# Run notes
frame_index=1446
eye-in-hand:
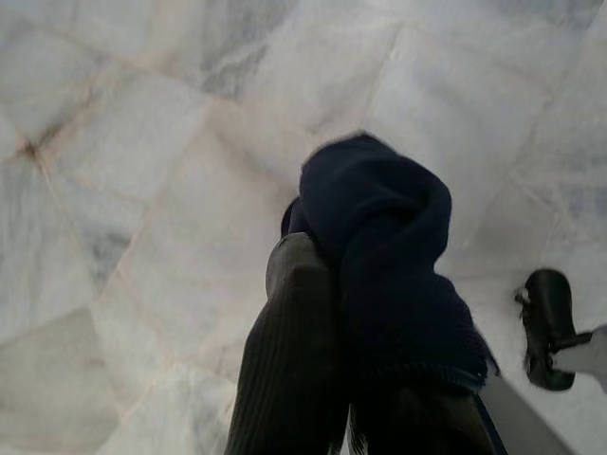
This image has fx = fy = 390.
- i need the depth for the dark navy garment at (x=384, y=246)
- 3.0 in.
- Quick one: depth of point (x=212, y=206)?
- 26.5 in.
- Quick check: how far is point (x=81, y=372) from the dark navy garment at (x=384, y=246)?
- 31.3 in.
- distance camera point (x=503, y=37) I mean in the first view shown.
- 24.9 in.
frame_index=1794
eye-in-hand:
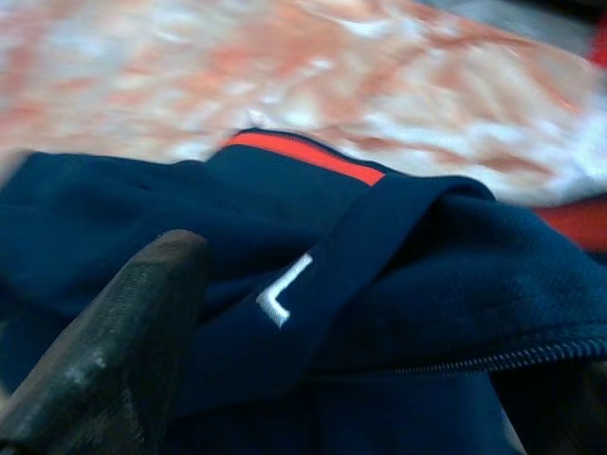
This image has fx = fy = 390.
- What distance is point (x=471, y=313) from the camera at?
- 2.8 in.
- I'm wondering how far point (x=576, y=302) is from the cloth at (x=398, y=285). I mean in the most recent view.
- 1.3 in.
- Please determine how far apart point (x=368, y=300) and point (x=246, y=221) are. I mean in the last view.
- 2.3 in.
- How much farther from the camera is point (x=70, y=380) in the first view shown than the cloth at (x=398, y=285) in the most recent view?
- 24.1 in.
